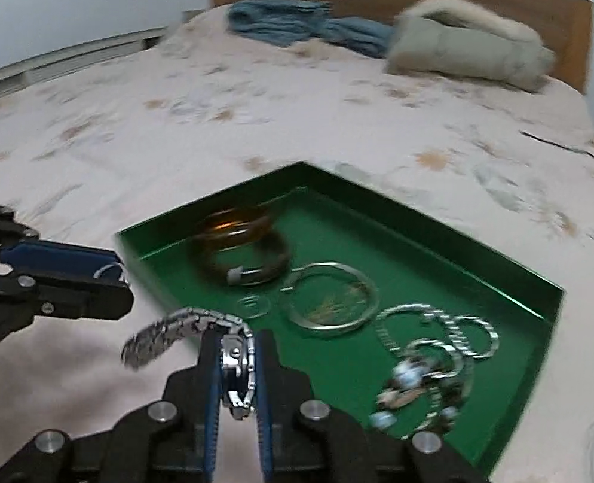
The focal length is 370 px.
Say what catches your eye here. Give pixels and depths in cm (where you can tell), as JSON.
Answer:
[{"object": "band", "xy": [172, 333]}, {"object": "silver watch", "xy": [238, 369], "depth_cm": 10.3}]

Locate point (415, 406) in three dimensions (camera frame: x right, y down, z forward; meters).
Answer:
(0.072, 0.095, 0.194)

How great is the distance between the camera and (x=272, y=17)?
1.240m

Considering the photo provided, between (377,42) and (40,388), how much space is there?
1.331 metres

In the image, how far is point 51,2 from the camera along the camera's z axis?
1218mm

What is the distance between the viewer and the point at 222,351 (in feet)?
0.347

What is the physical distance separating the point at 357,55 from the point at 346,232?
106.6cm

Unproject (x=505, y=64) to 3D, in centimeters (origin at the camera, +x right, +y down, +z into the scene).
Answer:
(63.1, -50.2, 85.6)

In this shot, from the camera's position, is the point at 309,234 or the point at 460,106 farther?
the point at 460,106

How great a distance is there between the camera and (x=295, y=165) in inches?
15.37

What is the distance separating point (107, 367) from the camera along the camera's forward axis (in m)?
0.200

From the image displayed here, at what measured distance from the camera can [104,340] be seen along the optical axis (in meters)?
0.215

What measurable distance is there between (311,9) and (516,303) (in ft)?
4.283

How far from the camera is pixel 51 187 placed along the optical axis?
0.387 m

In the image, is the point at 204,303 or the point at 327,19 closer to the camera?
the point at 204,303

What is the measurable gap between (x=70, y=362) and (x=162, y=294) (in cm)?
8.0

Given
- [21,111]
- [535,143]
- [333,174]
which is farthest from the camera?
[21,111]

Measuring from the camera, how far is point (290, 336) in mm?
237
